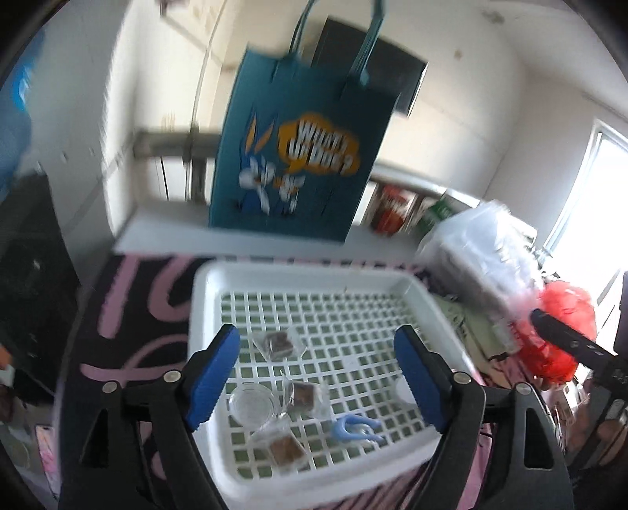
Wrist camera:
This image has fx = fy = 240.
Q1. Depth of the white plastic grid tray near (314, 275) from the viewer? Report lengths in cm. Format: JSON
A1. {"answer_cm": 30.4}

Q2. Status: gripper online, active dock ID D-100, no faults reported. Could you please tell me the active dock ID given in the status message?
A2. The active dock ID is D-100.

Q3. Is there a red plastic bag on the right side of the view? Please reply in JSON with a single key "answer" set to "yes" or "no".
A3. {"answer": "yes"}

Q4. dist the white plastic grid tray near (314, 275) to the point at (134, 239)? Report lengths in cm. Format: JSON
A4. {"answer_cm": 28.2}

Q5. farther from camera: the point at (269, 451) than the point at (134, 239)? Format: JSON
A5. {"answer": false}

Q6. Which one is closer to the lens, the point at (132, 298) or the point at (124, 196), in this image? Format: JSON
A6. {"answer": "point at (132, 298)"}

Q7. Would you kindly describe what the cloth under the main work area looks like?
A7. It is a dark cloth with a pink pattern.

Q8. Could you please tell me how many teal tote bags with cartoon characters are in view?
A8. One bag

